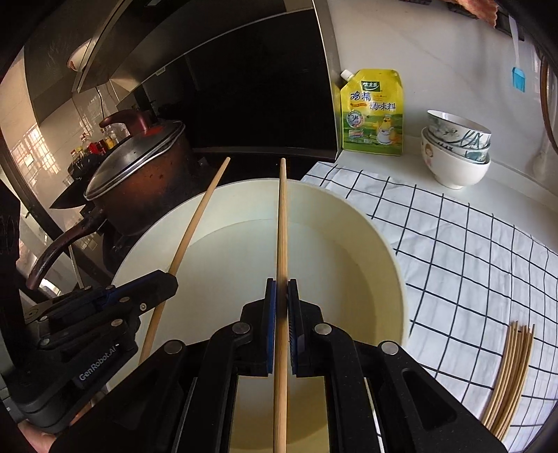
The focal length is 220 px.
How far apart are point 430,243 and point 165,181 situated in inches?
13.55

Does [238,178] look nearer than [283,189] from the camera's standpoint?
No

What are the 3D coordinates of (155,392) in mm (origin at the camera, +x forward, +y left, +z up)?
(43, 37, -46)

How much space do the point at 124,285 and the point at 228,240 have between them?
0.154 m

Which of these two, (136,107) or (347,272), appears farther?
(136,107)

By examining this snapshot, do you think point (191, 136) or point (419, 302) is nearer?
point (419, 302)

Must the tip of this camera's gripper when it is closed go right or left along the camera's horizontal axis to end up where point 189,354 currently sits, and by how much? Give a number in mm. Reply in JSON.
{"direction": "left", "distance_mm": 35}

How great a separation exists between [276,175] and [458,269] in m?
0.331

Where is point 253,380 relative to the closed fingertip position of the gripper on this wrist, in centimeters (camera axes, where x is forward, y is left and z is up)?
(2.3, 2.4, -8.5)

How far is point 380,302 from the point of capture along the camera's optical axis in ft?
0.526

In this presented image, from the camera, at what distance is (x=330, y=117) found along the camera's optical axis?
332mm

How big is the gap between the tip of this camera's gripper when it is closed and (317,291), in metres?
0.077

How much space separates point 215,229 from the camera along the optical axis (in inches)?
10.96

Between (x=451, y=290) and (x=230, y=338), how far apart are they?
237mm

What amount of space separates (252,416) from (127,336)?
0.409ft

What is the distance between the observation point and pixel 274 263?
0.742 ft

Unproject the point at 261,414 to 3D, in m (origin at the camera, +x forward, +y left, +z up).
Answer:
(0.131, 0.015, -0.144)

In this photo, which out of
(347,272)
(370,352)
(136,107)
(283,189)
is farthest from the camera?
(136,107)

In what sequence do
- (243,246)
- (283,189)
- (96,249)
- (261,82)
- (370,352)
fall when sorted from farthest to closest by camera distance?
(96,249), (261,82), (243,246), (283,189), (370,352)

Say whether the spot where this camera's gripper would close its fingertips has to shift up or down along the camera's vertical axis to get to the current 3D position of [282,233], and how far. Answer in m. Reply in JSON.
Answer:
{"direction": "up", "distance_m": 0.040}

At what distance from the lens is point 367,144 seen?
0.365 metres

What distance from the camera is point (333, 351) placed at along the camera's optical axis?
6.5 centimetres

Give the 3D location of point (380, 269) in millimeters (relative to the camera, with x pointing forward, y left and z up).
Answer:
(158, -81, -26)

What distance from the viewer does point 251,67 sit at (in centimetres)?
30.8

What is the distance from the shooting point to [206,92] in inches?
15.61

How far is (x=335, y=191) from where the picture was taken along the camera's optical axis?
30.9 centimetres

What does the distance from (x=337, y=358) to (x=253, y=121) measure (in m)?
0.466
